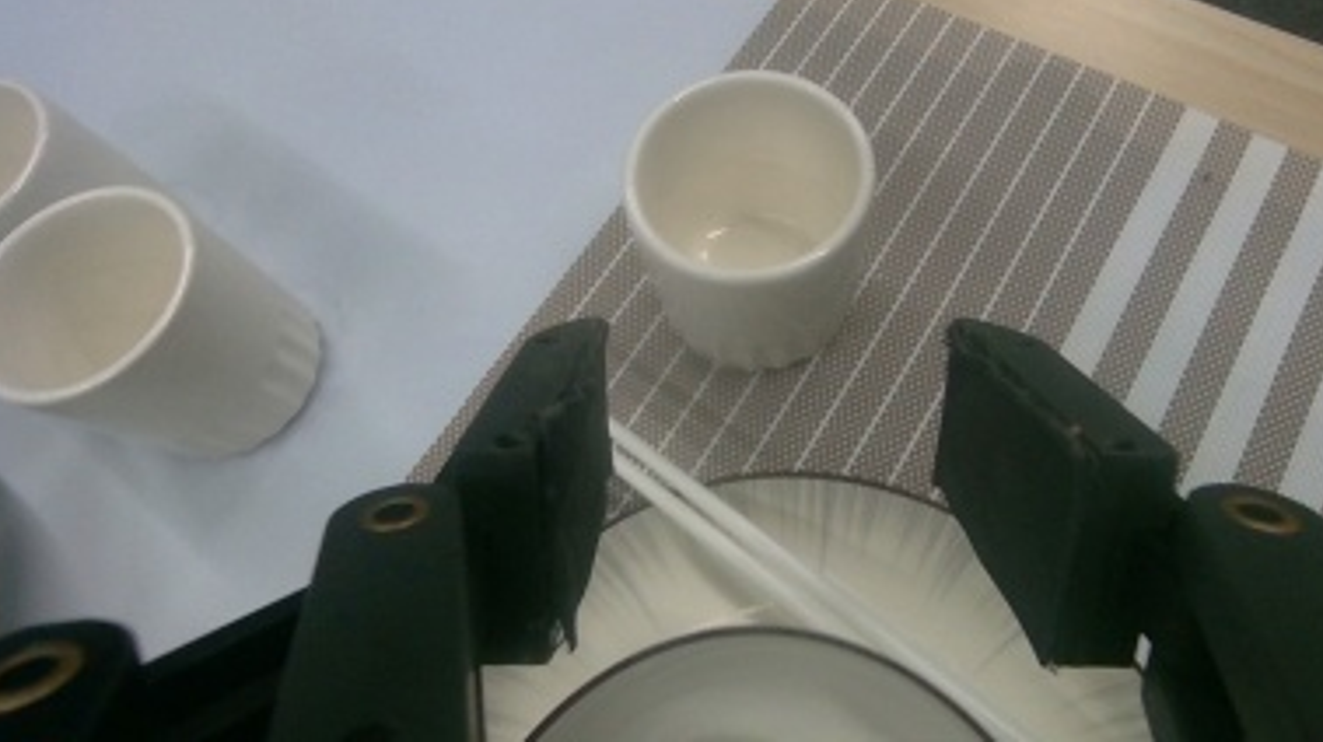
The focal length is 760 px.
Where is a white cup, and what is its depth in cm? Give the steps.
Location: (173, 323)
Endpoints: (112, 432), (179, 207)
Size in pixels = √((179 − 112)² + (432 − 207)²) = 235 px
Actual size ≈ 6.3 cm
Depth = focal length × actual size ÷ size in pixels = 760 × 6.3 ÷ 235 = 20.4 cm
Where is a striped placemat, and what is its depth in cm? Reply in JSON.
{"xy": [1097, 218], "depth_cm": 25.1}
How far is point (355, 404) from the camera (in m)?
0.251
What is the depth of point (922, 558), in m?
0.197
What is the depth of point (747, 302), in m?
0.190
